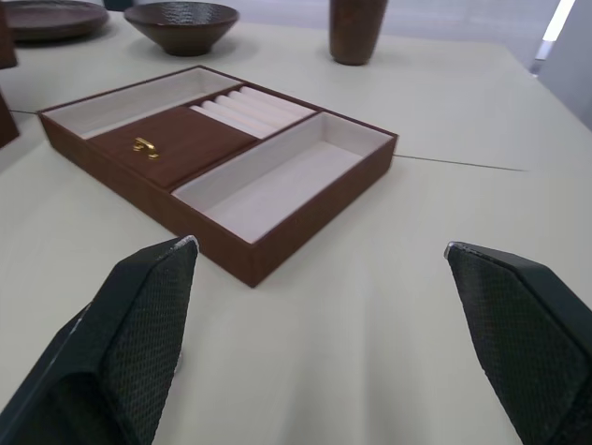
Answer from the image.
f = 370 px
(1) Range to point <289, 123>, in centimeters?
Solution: roughly 29.9 cm
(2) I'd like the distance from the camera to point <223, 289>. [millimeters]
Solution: roughly 195 mm
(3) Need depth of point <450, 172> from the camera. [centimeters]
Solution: roughly 30.0 cm
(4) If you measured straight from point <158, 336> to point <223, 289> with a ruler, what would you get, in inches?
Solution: roughly 4.9 in
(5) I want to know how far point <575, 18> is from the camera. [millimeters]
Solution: roughly 654 mm
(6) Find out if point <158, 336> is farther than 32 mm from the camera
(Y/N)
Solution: Y
